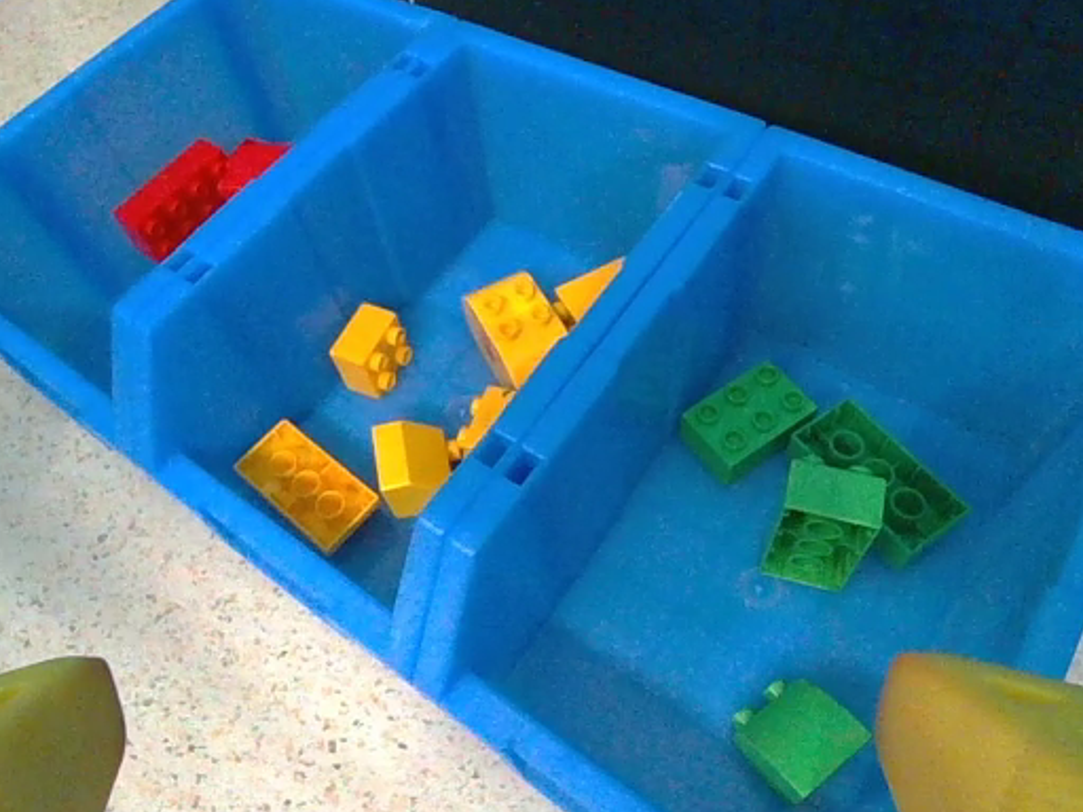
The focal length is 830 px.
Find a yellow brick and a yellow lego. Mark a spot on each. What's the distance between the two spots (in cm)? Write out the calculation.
Yellow brick: at (517, 328), depth: about 36.5 cm
Yellow lego: at (320, 497), depth: about 35.6 cm
Difference in the image plane: about 11.2 cm
Depth difference = 36.5 - 35.6 = 0.9 cm
Straight-line distance = sqrt(difference in the image plane^2 + depth difference^2) = sqrt(11.2^2 + 0.9^2) = 11.2 cm
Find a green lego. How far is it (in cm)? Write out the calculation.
Position in the image: (800, 736)
Edges: (758, 768), (832, 700)
Size in the image = sqrt((832 - 758)^2 + (768 - 700)^2) = 100 px
Real size: about 3.4 cm
Depth = focal length * real size / size in the image = 830 * 3.4 / 100 = 28.2 cm
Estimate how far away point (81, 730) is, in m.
0.086
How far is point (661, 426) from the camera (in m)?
0.344
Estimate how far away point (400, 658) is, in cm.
27.6
